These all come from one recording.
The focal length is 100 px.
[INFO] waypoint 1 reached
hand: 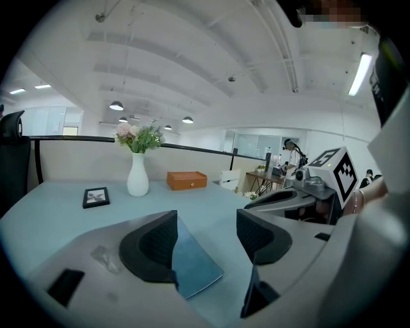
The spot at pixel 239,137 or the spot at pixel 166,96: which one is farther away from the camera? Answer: spot at pixel 239,137
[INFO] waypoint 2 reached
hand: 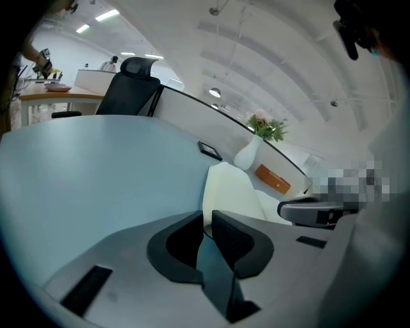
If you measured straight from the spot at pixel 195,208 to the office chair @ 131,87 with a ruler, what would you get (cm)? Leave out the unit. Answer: 83
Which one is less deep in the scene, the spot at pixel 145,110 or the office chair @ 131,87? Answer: office chair @ 131,87
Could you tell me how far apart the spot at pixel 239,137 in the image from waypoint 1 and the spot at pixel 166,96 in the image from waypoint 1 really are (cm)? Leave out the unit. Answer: 441
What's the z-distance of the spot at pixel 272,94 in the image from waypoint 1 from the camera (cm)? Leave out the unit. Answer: 271
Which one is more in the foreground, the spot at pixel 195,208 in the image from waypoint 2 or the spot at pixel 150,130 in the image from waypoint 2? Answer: spot at pixel 195,208 in the image from waypoint 2
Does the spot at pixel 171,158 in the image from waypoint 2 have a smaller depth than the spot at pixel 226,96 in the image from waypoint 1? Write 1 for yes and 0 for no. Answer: 1
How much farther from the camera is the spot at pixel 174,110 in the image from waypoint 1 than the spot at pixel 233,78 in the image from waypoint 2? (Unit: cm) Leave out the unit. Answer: 143
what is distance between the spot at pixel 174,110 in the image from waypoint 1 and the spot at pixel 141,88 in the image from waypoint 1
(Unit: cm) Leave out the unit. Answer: 204
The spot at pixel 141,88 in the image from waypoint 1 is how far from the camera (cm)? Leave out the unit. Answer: 308
